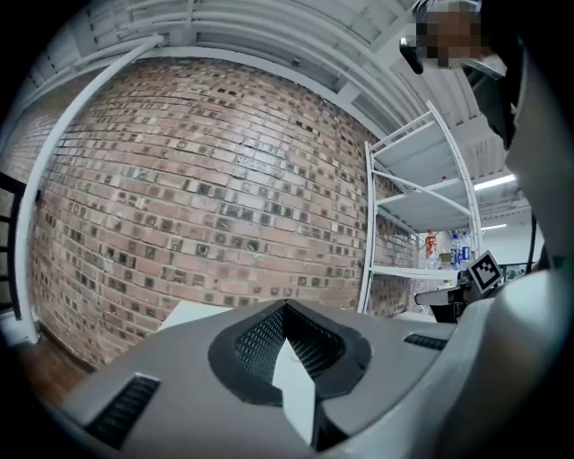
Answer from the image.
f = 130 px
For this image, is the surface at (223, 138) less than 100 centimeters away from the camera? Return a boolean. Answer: true
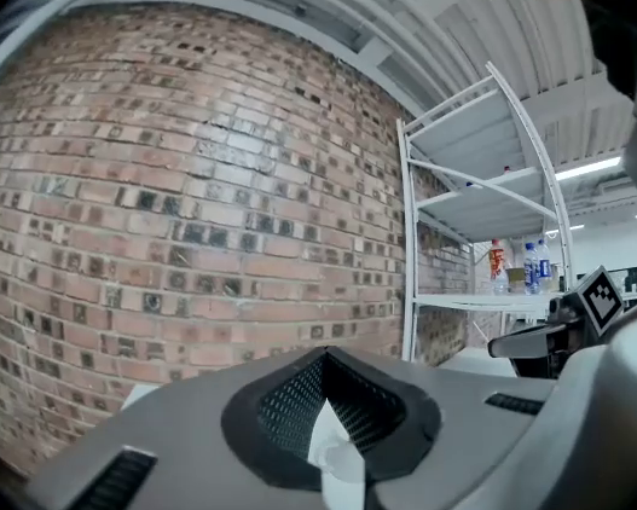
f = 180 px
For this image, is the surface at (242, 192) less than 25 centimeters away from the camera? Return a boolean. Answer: false
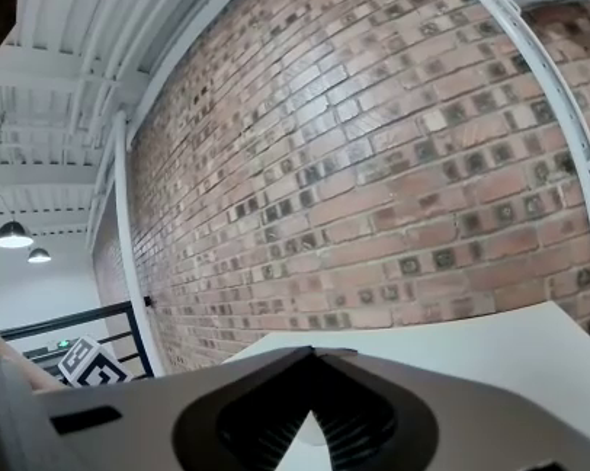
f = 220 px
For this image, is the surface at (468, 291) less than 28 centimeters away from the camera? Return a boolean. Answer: false
